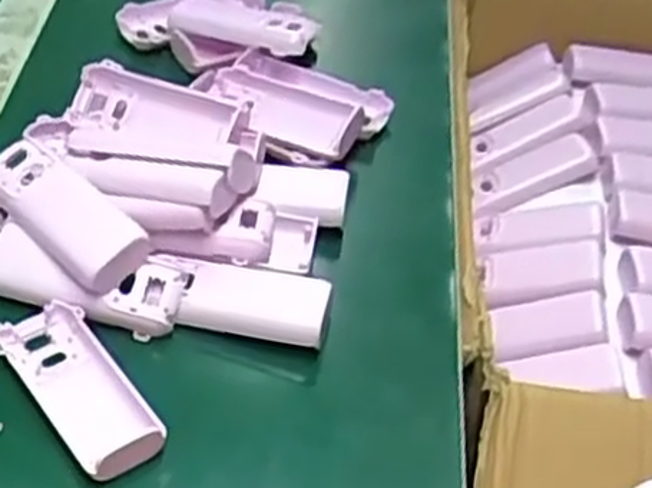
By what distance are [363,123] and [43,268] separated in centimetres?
23.8

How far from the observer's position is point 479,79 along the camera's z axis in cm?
84.3

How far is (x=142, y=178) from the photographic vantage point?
529 mm

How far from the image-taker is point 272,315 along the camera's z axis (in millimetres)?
517

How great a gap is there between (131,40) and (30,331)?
0.935ft

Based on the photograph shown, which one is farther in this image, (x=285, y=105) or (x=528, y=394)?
(x=285, y=105)

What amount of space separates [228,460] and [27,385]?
0.108 metres

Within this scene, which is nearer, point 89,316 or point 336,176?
point 89,316

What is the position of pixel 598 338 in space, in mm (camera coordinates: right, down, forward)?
(160, 58, 626)

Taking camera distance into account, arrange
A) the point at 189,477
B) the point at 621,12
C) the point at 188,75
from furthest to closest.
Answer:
the point at 621,12
the point at 188,75
the point at 189,477

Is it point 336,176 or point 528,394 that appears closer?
point 528,394

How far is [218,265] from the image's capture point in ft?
1.761

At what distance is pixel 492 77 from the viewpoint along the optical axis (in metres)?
0.845

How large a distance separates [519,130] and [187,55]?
267 mm

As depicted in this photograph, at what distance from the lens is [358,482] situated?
1.579 ft

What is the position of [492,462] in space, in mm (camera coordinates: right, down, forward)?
(85, 114, 529)

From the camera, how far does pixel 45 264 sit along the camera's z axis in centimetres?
50.8

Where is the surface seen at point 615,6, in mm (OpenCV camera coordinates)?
(223, -186, 836)

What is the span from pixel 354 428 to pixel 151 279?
130 millimetres

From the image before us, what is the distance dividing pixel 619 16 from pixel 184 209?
18.35 inches

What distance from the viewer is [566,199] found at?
72.8 centimetres

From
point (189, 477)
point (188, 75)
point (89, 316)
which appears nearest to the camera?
point (189, 477)

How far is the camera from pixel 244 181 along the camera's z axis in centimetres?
54.1
